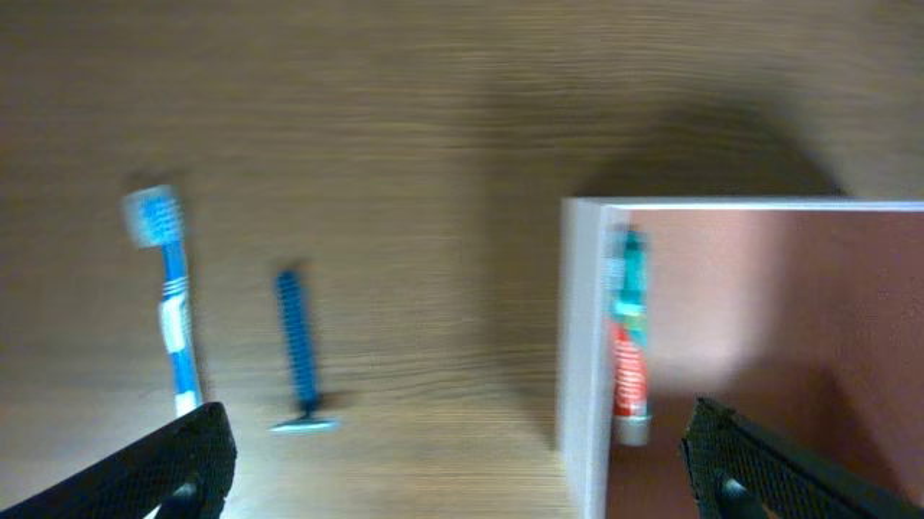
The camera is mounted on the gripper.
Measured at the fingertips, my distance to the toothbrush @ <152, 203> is 306 millimetres.
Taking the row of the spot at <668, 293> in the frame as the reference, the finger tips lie below it.
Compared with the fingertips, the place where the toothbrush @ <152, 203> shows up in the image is higher.
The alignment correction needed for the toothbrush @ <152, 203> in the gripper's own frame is 207 millimetres to the left and 30 millimetres down.
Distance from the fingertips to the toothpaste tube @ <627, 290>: 240 millimetres.
